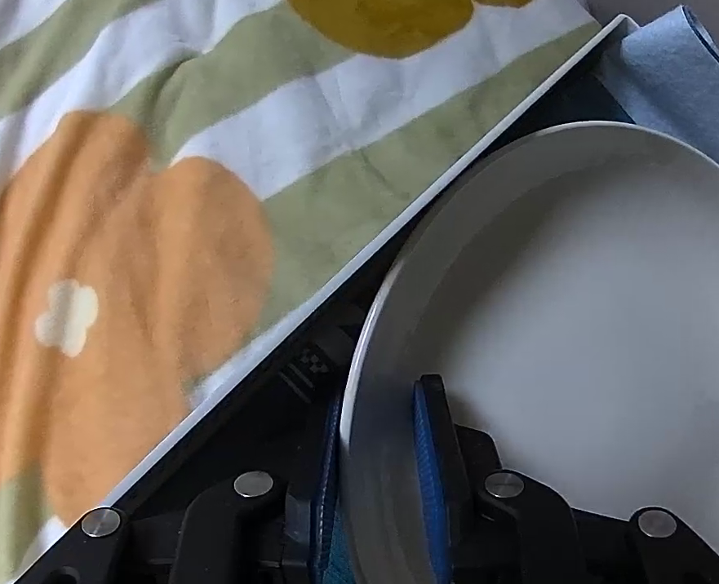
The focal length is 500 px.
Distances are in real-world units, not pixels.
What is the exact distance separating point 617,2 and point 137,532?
667 millimetres

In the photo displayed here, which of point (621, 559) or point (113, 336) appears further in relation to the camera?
point (113, 336)

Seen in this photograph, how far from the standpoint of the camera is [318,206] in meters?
0.319

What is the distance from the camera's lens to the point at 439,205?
0.111 metres

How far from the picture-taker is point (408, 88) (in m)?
0.340

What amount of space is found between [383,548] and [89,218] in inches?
11.00

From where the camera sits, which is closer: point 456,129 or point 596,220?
point 596,220

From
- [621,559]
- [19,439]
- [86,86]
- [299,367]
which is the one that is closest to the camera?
[621,559]

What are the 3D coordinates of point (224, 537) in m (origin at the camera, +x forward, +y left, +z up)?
(0.069, 0.021, -0.038)

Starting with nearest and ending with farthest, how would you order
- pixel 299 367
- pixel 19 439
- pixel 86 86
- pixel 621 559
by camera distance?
pixel 621 559
pixel 299 367
pixel 19 439
pixel 86 86

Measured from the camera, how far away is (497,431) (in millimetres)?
125

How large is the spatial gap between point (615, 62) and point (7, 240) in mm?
346

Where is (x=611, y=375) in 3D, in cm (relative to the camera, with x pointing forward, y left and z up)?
(13.3, -7.3, -2.5)

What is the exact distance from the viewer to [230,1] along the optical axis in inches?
12.89

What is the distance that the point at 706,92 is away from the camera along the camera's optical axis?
115 mm

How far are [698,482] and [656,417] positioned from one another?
33mm

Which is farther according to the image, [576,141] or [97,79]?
[97,79]

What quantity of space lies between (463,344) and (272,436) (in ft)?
0.168

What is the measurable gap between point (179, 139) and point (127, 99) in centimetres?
5.1

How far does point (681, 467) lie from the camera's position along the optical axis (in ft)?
0.436

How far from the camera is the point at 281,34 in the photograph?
0.329 m

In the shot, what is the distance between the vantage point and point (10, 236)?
0.899 feet

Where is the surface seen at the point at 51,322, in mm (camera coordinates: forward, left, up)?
(272, 193, -21)
